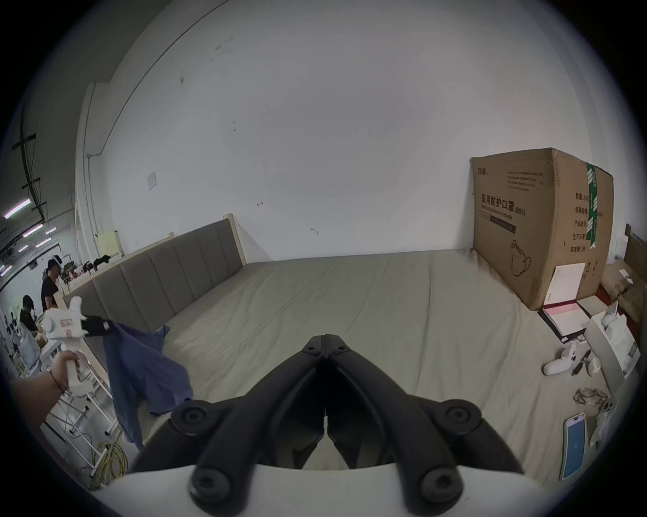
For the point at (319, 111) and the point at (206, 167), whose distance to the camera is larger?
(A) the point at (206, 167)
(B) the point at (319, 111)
(A)
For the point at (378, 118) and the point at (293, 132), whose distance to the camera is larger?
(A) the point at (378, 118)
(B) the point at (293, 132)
(B)
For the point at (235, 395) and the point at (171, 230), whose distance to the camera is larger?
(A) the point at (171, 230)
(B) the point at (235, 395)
(A)
